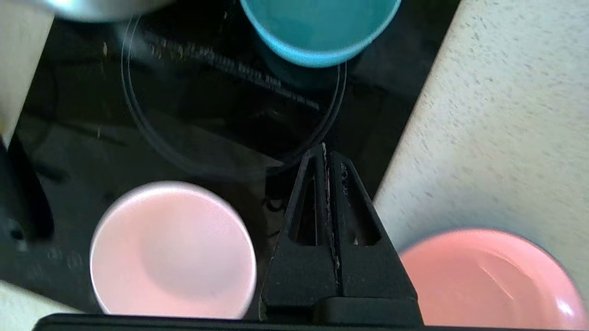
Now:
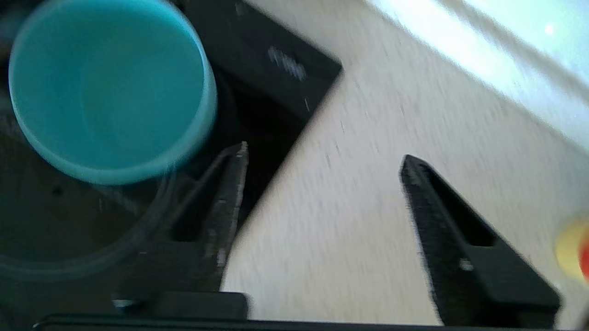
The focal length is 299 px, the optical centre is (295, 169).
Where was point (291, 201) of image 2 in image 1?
[434, 76]
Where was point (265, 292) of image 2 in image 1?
[425, 161]
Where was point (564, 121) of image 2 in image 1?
out of view
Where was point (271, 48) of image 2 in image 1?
out of view
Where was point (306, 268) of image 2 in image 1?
[457, 134]
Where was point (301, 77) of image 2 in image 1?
out of view
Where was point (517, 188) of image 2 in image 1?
out of view
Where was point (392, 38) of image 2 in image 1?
out of view
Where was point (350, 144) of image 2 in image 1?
[477, 16]
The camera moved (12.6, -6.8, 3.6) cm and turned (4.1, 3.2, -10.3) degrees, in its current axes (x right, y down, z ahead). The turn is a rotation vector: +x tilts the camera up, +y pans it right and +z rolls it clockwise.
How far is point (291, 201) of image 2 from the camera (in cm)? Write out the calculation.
In image 1: (434, 76)
Lens distortion: small
Without the rotation = (434, 76) rotated by (-4.1, -3.2, 10.3) degrees = (424, 124)
Disparity in x = 424 − 291 = 133 px
Pixels from centre = 424 − 295 = 129 px
Depth = (focal length × move right − pixels from centre × move ahead) / disparity = (299 × 12.6 − 129 × 3.6) / 133 = (3767.4 − 464.4) / 133 = 3303 / 133 = 24.8 cm
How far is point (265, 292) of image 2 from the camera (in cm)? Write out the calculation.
In image 1: (425, 161)
Lens distortion: small
Without the rotation = (425, 161) rotated by (-4.1, -3.2, 10.3) degrees = (404, 204)
Disparity in x = 404 − 265 = 139 px
Pixels from centre = 404 − 295 = 109 px
Depth = (focal length × move right − pixels from centre × move ahead) / disparity = (299 × 12.6 − 109 × 3.6) / 139 = (3767.4 − 392.4) / 139 = 3375 / 139 = 24.3 cm
